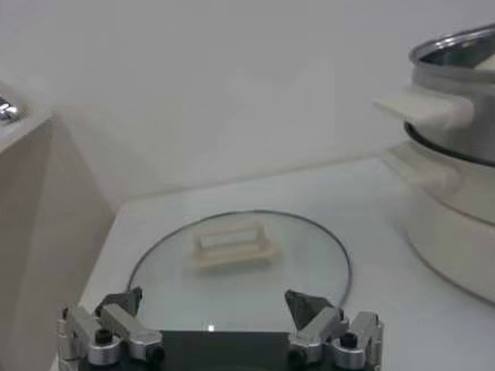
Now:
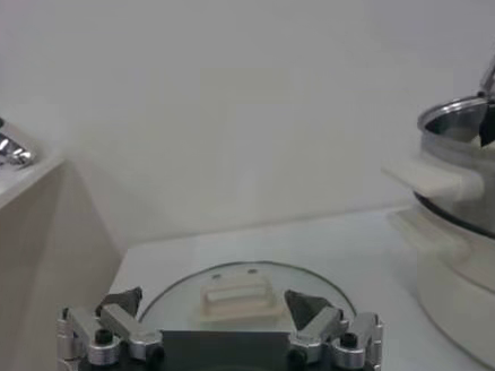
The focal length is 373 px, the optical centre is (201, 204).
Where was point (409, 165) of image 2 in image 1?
[401, 97]
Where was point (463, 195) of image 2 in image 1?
[454, 121]
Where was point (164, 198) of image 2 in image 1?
[155, 153]
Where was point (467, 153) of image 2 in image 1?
[458, 78]
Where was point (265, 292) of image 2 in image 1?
[257, 236]
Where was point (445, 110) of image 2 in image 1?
[439, 45]
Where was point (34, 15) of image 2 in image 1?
out of view
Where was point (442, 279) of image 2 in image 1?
[431, 214]
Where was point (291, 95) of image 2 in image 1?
[282, 41]
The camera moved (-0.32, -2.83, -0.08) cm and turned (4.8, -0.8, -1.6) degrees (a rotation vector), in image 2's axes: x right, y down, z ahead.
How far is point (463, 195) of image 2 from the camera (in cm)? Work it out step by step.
In image 1: (454, 121)
Lens distortion: small
With the camera's turn undone = (454, 121) rotated by (-4.8, 0.8, 1.6) degrees = (460, 160)
Shift in y = 160 - 195 = -35 px
Pixels from centre = 160 - 204 = -44 px
Depth = (focal length * move down - pixels from centre * move ahead) / shift = (373 * (-2.83) - (-44) * (-0.08)) / (-35) = (-1055.59 - 3.52) / (-35) = -1059.11 / (-35) = 30.3 cm
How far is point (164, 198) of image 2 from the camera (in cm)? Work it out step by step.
In image 1: (155, 153)
Lens distortion: small
With the camera's turn undone = (155, 153) rotated by (-4.8, 0.8, 1.6) degrees = (162, 183)
Shift in y = 183 - 198 = -15 px
Pixels from centre = 183 - 204 = -21 px
Depth = (focal length * move down - pixels from centre * move ahead) / shift = (373 * (-2.83) - (-21) * (-0.08)) / (-15) = (-1055.59 - 1.68) / (-15) = -1057.27 / (-15) = 70.5 cm
